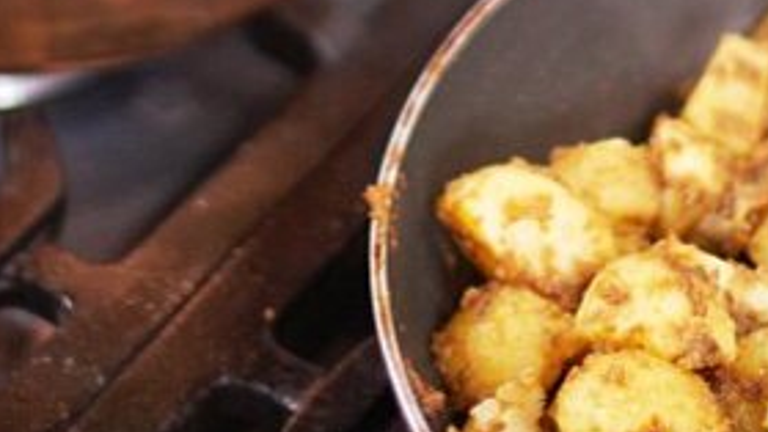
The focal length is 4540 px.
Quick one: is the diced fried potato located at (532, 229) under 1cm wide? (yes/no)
no
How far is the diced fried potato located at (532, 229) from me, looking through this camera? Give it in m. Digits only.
1.070
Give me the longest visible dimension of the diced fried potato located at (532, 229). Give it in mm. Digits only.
44
